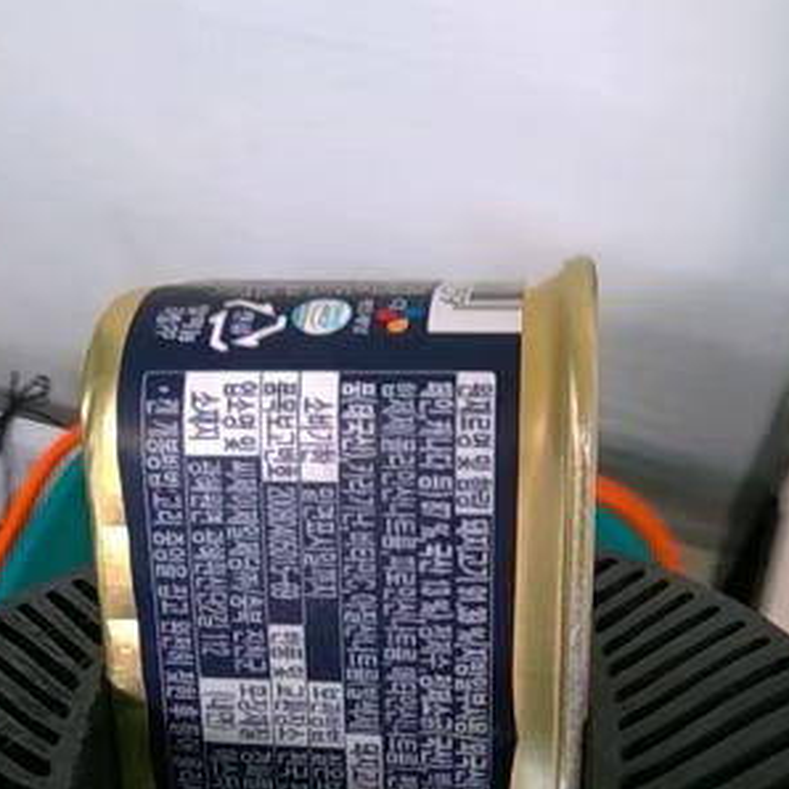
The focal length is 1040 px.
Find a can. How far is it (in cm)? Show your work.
Location: (340, 475)
Edge pixels: (109, 679), (586, 679)
Size in pixels = 586 - 109 = 477 px
True size ≈ 4.7 cm
Depth = focal length × true size / size in pixels = 1040 × 4.7 / 477 = 10.2 cm
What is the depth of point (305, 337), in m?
0.095
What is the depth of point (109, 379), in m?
0.097
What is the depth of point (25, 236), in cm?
64.1
